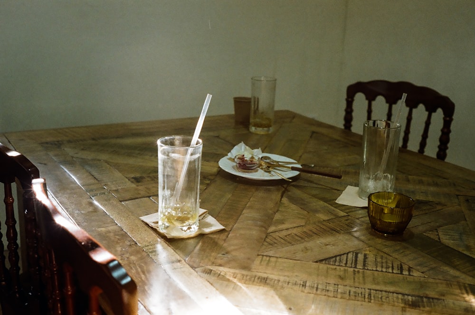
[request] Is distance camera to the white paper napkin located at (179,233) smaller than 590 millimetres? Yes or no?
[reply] No.
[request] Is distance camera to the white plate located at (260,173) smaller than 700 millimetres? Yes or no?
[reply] No.
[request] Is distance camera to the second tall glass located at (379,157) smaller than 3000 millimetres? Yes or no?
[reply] Yes.
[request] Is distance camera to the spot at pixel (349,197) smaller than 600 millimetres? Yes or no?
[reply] No.
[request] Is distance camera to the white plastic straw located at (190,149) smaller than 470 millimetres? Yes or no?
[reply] No.
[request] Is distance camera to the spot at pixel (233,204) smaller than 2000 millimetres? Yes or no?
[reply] Yes.
